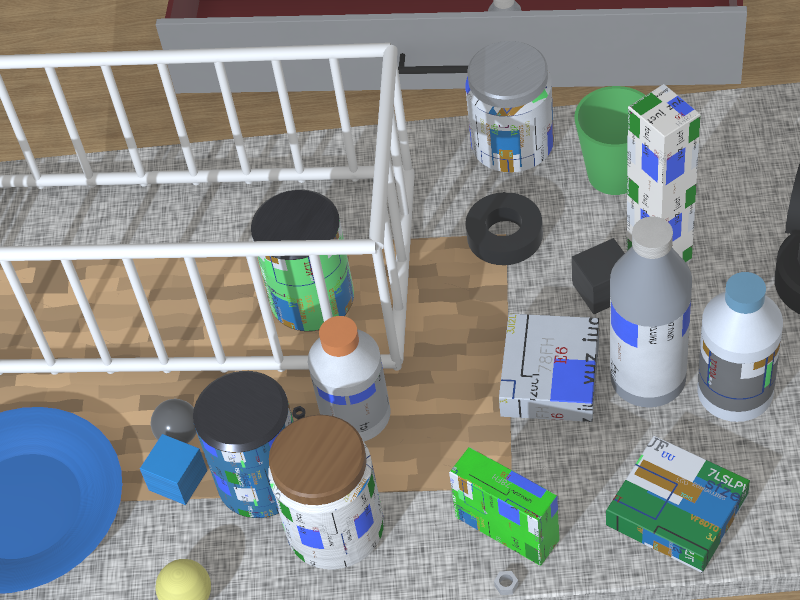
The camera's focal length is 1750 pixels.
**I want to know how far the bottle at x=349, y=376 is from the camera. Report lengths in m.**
The distance from the camera to the bottle at x=349, y=376 is 1.4 metres.

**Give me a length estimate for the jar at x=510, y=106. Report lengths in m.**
At full length, the jar at x=510, y=106 measures close to 0.1 metres.

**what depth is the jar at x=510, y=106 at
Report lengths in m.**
The jar at x=510, y=106 lies at roughly 1.5 metres from the camera.

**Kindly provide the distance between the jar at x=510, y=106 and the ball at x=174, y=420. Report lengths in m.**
The distance from the jar at x=510, y=106 to the ball at x=174, y=420 is 0.4 metres.

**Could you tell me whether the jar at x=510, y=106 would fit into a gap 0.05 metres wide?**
no

